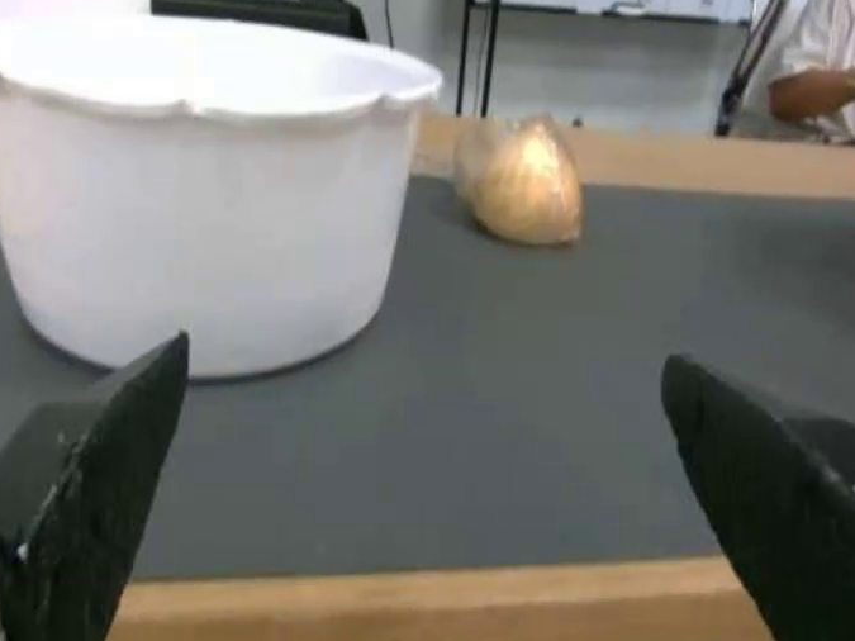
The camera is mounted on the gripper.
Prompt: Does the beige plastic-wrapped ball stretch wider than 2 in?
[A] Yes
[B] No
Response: [A]

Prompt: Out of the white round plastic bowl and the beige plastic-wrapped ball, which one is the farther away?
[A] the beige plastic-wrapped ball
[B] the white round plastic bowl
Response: [A]

